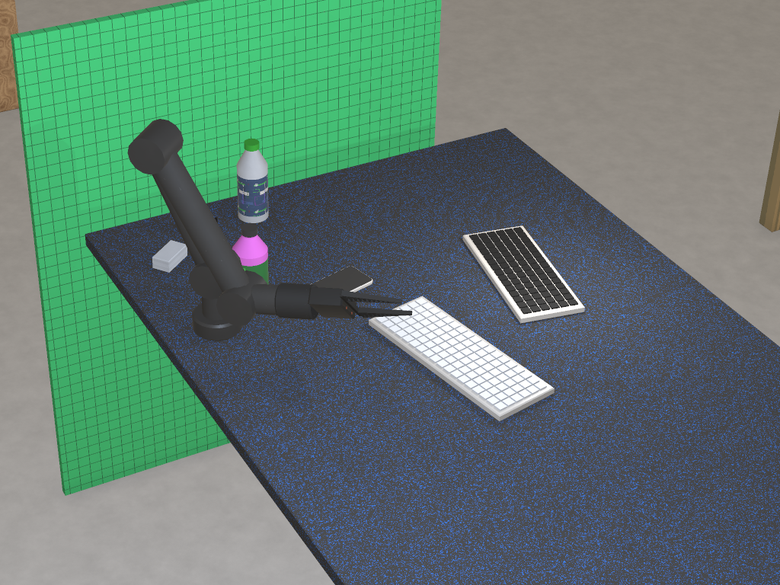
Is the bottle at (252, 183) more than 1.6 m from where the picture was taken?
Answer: Yes
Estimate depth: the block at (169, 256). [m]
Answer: Roughly 3.11 m
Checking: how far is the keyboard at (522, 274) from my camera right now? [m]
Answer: Roughly 3.11 m
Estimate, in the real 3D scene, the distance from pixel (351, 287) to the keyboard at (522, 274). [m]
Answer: Roughly 0.33 m
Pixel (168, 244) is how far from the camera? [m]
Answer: Roughly 3.15 m
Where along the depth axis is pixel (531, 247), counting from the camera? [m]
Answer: Roughly 3.19 m
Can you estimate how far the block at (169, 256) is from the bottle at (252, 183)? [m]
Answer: Roughly 0.24 m
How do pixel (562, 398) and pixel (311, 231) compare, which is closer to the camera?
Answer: Pixel (562, 398)
